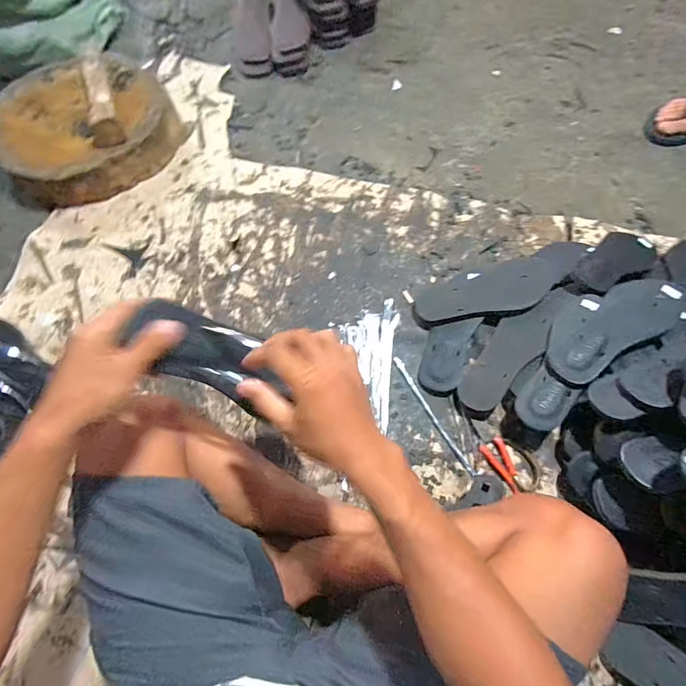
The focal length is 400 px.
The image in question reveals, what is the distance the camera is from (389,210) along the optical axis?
2.673 feet

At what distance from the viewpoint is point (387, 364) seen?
68.9cm

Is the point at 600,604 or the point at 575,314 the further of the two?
the point at 575,314

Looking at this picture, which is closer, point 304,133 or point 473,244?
point 473,244

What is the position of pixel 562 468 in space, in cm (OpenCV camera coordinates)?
(34.7, 19.8, 61.0)

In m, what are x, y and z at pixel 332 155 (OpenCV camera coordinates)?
(-0.022, -0.413, 0.878)

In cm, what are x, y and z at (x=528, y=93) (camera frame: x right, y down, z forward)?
(43.8, -58.7, 92.6)

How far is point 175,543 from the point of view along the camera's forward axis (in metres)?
0.445

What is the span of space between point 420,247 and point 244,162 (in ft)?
1.416

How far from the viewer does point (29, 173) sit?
85.5cm

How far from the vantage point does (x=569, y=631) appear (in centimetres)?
36.6

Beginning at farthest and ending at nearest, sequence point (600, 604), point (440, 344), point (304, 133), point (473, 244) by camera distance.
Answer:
point (304, 133), point (473, 244), point (440, 344), point (600, 604)

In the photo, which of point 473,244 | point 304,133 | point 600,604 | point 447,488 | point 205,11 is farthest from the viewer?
point 205,11

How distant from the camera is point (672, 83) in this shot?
35.00 inches

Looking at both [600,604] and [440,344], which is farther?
[440,344]

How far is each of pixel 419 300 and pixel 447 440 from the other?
0.259 m

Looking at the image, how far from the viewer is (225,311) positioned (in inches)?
29.31

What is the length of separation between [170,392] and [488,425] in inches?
21.42

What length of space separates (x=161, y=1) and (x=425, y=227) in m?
0.995

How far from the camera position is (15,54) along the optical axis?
0.984 m

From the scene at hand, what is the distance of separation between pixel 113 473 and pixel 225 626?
210mm

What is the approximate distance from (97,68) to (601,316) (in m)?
1.084

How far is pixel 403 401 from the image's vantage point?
68.4 centimetres
